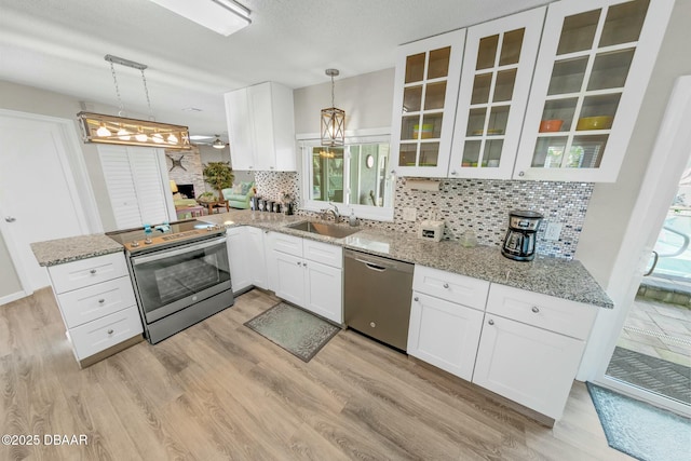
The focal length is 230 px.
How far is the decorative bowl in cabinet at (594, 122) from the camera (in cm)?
129.1
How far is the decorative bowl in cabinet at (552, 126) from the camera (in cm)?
138.5
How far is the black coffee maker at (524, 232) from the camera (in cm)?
160.4
